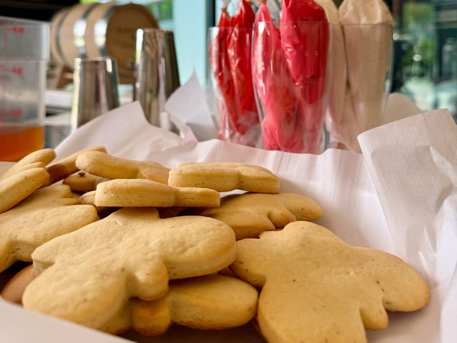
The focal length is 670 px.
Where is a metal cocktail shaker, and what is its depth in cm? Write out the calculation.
Location: (154, 72)
Endpoints: (153, 124), (156, 29)
Apparent size = sqrt((156 - 153)^2 + (124 - 29)^2) = 95 px
Actual size ≈ 16.0 cm
Depth = focal length * actual size / apparent size = 670 * 16.0 / 95 = 112.8 cm
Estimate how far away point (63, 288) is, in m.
0.625
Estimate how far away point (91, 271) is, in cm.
63.9
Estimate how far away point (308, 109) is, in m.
0.874
